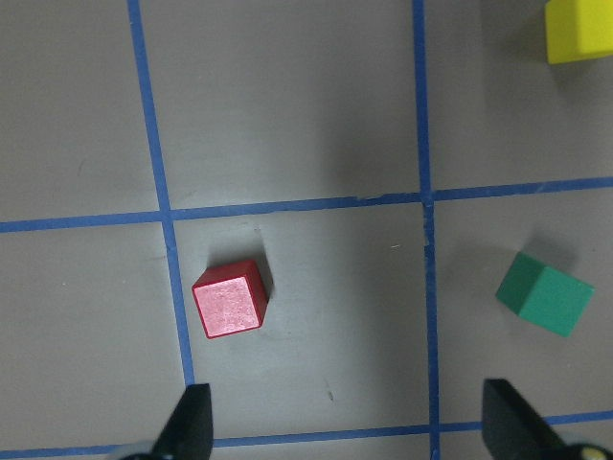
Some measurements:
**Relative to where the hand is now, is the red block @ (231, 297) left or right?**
It's left for the red block @ (231, 297).

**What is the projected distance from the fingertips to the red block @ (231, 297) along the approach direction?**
Approx. 20.3 centimeters.

